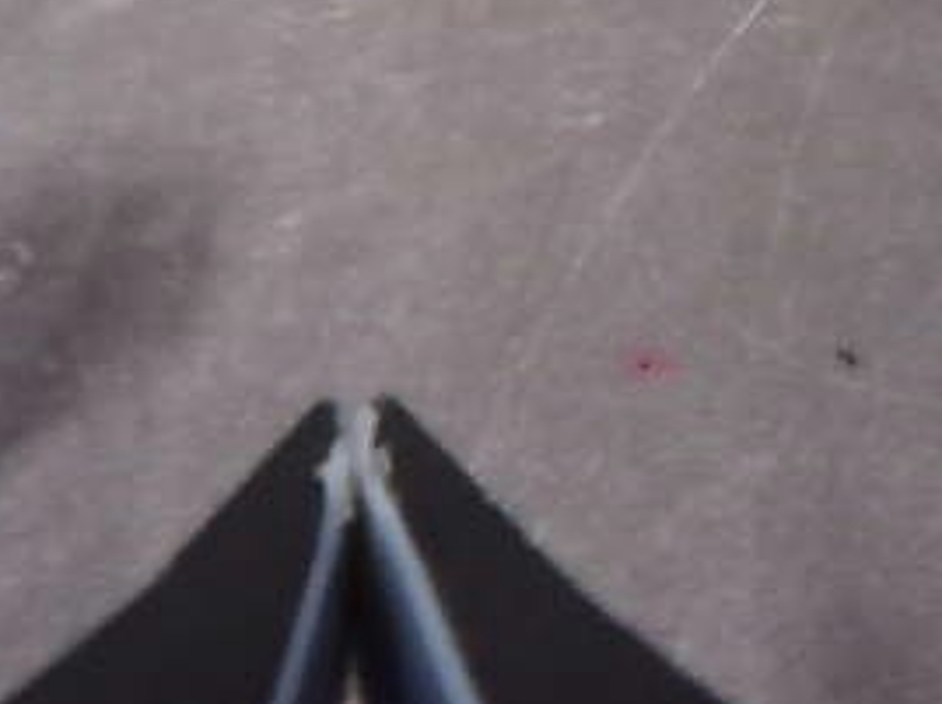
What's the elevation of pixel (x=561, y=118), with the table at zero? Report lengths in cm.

0.0

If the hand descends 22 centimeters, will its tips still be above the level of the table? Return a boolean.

False

